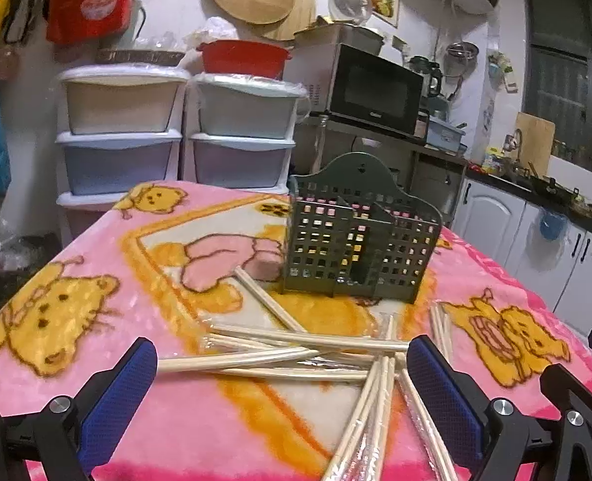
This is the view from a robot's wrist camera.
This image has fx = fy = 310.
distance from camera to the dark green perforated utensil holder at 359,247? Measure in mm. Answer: 344 millimetres
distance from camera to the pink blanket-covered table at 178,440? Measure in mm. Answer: 150 millimetres
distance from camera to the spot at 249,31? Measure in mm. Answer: 982 millimetres
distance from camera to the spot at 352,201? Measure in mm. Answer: 382 millimetres
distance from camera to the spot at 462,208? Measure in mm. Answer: 1660 millimetres
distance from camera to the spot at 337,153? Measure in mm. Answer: 1479 millimetres
